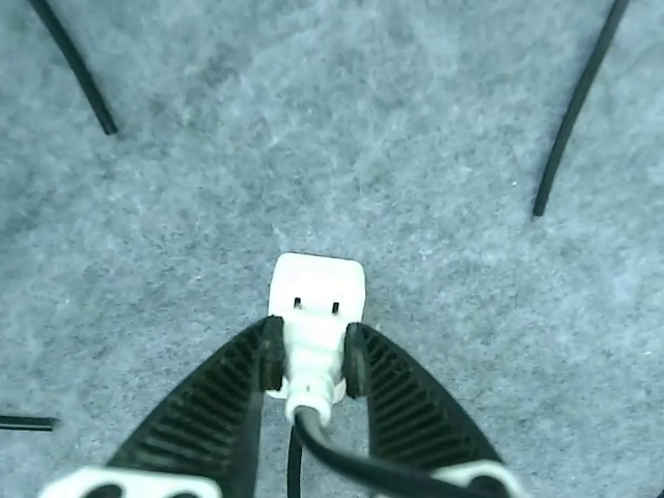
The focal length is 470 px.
The depth at the socket at (316, 302) is 15.0 centimeters.
Subtracting the depth of the spot at (588, 38) from that of the spot at (591, 327) gives 4.3 centimeters.
Between the spot at (222, 429) and the spot at (322, 223), the object deeper in the scene is the spot at (322, 223).
The distance from the camera to the spot at (75, 279) is 15.9 centimeters.
